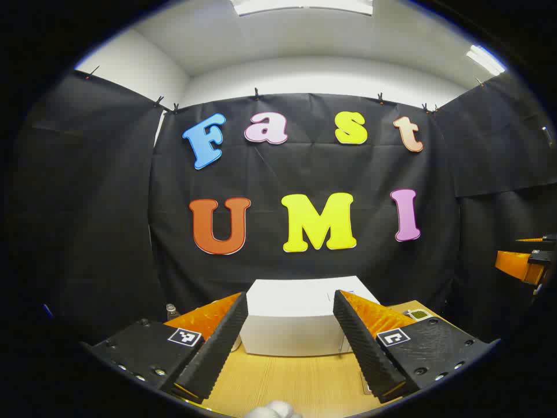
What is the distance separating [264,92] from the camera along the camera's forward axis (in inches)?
35.87

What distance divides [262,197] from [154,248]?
638 millimetres

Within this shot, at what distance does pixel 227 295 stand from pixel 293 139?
0.917m

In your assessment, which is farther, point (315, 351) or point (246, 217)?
point (246, 217)

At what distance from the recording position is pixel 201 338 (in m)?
0.067

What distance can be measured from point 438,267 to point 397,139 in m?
0.831

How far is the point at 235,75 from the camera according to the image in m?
0.979

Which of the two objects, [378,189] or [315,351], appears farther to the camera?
[378,189]

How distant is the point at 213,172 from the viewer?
846 millimetres

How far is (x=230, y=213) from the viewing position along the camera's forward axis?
82.0cm

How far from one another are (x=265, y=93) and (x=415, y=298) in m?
1.574

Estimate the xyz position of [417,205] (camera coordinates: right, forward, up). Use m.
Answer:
(0.702, 0.751, 0.021)

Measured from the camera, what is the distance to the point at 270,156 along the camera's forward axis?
0.846 meters

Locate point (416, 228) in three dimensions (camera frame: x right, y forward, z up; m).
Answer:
(0.693, 0.741, -0.110)

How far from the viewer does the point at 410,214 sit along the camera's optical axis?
2.459 ft

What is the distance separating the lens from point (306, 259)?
79.9 cm

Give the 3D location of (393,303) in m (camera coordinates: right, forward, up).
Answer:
(0.579, 0.701, -0.555)

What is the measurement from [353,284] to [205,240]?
654mm

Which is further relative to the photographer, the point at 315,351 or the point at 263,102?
the point at 263,102

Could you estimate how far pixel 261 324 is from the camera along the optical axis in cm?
37.6

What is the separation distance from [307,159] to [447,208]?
2.647 ft
